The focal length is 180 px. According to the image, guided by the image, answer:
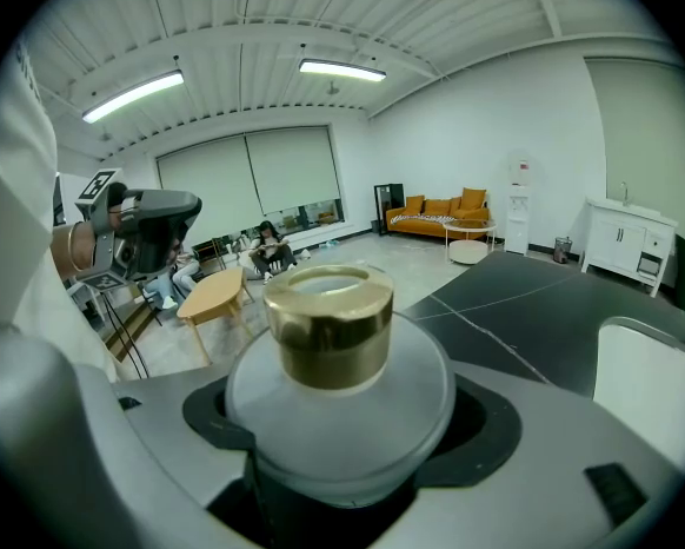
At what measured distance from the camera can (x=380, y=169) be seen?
12.523 ft

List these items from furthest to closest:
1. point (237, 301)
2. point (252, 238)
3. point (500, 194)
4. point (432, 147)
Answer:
point (252, 238)
point (432, 147)
point (500, 194)
point (237, 301)

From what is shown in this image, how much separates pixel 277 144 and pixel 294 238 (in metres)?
1.998

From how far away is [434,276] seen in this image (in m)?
1.777

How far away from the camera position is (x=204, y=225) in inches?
110.77

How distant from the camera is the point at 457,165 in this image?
7.618ft

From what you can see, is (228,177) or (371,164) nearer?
(228,177)

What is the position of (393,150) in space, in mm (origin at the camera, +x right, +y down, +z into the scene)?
(1111, -2683, 3282)

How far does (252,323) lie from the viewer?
1.622m

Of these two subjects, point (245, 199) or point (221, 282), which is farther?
point (245, 199)

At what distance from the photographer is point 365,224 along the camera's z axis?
4200 mm

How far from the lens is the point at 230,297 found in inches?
46.04

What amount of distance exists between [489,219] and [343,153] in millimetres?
3121

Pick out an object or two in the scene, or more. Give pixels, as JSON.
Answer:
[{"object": "gold cap", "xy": [339, 372]}]

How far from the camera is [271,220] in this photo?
11.362 ft

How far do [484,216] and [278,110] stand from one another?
4.054 metres

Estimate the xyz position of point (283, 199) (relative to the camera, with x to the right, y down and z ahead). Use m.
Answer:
(-1.231, -1.543, 3.397)

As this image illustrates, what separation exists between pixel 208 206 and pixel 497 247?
192.00 inches
